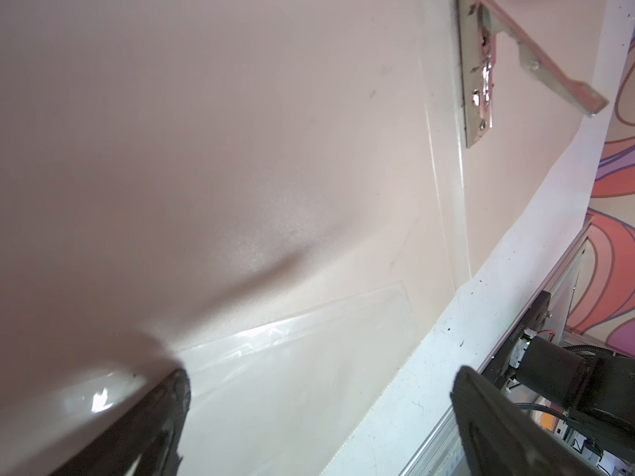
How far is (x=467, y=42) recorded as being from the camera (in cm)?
13.5

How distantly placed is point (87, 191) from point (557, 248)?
0.504 meters

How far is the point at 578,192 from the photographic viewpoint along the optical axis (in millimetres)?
369

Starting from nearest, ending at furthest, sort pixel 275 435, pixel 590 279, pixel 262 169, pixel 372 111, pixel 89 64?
pixel 89 64 → pixel 262 169 → pixel 372 111 → pixel 275 435 → pixel 590 279

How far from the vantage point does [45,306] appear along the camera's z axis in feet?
0.229

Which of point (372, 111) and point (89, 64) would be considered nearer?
point (89, 64)

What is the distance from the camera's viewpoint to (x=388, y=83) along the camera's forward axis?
0.373ft

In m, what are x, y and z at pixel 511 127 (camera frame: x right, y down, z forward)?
(0.142, -0.076, 0.195)

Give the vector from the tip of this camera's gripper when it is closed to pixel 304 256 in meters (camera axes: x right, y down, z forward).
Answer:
(-0.004, -0.042, 0.021)

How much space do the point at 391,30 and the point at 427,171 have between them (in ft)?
0.223

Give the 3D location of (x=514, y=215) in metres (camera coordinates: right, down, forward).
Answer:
(0.184, -0.019, 0.249)

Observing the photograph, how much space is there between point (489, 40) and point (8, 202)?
19.9cm

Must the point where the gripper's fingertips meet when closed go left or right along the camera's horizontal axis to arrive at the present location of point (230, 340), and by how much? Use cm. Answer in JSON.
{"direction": "left", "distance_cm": 3.3}

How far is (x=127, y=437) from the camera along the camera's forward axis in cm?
6.9

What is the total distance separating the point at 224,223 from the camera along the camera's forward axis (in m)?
0.091

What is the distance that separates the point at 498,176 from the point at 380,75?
149 mm

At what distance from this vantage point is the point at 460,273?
21.3 cm

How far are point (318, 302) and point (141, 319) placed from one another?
7.2 cm

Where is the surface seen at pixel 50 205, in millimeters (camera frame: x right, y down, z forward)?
(-66, -8, 65)

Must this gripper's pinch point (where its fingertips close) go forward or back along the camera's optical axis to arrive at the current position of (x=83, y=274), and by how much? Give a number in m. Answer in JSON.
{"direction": "back", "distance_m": 0.022}

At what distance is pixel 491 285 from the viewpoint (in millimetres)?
260

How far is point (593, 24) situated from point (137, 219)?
1.268 feet

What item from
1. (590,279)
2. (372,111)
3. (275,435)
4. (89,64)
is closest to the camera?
(89,64)

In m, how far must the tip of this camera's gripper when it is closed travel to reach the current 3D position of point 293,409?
0.057

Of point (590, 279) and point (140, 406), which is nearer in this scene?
point (140, 406)

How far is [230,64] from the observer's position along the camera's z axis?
0.254 feet

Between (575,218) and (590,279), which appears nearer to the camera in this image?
(575,218)
